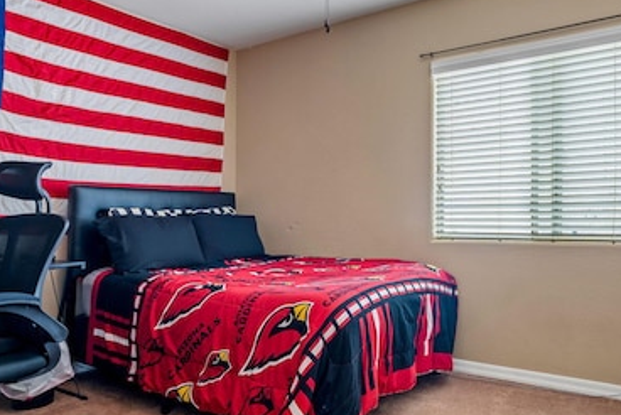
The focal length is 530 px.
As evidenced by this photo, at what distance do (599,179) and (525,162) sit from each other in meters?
0.43

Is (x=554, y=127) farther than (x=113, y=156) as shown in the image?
No

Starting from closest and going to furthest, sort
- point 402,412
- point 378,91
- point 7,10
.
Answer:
1. point 402,412
2. point 7,10
3. point 378,91

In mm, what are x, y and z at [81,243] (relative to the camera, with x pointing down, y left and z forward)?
(231, 1439, 3391)

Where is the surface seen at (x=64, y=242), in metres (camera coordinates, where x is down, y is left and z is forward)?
(0.22, 1.57, 3.44)

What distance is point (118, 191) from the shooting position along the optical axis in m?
3.64

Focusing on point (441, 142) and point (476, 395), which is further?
point (441, 142)

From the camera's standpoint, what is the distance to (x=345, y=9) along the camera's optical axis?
3736mm

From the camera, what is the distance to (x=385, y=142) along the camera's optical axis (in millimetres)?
3728

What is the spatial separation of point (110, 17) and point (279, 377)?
9.15 ft

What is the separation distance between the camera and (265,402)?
2.23 meters

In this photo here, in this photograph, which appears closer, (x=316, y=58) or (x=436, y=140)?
(x=436, y=140)

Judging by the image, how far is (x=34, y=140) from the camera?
10.8 feet

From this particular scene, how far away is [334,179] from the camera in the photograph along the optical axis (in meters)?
3.98

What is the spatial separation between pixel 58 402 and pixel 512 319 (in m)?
2.62

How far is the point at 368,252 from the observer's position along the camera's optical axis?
3794 millimetres

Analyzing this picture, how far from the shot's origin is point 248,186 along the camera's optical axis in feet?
14.9

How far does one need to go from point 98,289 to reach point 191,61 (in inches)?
79.7

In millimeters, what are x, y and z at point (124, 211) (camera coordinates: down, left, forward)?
(30, 1248, 3600)

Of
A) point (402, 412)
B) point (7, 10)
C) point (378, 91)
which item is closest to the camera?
point (402, 412)

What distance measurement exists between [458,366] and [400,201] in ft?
3.78

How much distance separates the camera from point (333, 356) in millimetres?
2091

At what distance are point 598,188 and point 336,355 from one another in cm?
184
